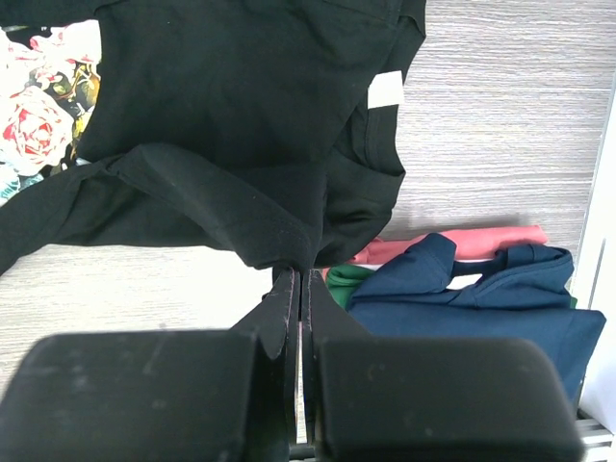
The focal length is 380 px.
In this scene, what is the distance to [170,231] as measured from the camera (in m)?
0.323

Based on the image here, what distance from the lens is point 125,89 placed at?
0.964 ft

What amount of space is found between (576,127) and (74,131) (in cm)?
45.9

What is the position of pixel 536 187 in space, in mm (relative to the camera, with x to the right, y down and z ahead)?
(230, -44, 379)

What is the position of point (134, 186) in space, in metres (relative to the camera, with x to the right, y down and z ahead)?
(-0.142, -0.036, 0.304)

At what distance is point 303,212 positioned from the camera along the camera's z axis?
0.258 metres

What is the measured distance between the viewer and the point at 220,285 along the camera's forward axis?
355mm

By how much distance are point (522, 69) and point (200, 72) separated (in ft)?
0.946

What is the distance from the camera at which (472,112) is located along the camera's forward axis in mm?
349

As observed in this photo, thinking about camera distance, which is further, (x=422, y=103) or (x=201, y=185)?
(x=422, y=103)

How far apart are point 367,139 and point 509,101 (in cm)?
14.5

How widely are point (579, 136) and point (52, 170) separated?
48.7cm

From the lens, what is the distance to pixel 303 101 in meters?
0.318

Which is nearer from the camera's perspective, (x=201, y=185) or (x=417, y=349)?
(x=417, y=349)

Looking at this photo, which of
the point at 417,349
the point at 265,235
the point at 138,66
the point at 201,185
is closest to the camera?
the point at 417,349

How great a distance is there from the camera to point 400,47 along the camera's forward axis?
319mm

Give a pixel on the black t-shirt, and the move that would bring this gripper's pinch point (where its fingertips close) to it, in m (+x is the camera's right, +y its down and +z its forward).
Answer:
(231, 115), offset (-0.062, -0.113, 0.164)

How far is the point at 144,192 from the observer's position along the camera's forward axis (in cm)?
31.3

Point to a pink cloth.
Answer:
(454,237)
